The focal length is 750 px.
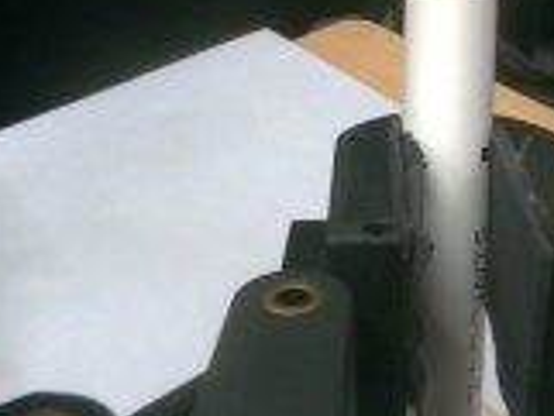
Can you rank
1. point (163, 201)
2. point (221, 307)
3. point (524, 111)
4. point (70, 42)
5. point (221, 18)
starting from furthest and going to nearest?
point (221, 18), point (70, 42), point (524, 111), point (163, 201), point (221, 307)

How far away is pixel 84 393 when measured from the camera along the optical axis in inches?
14.01

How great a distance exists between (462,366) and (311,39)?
56.6 centimetres

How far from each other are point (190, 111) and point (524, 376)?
18.51 inches

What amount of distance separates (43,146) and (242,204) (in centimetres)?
15.8

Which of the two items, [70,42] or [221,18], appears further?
[221,18]

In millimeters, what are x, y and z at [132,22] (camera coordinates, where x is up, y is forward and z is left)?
(198, 804, 151)

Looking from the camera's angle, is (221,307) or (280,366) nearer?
(280,366)

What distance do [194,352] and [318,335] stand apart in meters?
0.307

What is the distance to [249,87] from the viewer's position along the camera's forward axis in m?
0.550

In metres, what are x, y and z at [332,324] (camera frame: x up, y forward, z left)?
(-0.010, 0.068, -0.005)

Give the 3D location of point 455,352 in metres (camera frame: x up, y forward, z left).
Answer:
(-0.019, 0.097, -0.023)

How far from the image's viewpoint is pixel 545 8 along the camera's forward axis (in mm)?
1500

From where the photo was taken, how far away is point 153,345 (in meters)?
0.372

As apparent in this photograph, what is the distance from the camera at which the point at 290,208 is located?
43.9 centimetres

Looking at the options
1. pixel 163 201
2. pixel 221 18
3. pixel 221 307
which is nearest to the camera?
pixel 221 307

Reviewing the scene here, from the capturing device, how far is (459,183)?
3.69 inches

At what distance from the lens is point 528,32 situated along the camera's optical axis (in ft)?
4.994

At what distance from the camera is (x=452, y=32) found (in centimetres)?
9.0

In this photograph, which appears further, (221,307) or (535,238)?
(221,307)

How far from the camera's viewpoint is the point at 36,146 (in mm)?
519

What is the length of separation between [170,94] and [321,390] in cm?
50.8

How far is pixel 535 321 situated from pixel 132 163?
43.3 cm
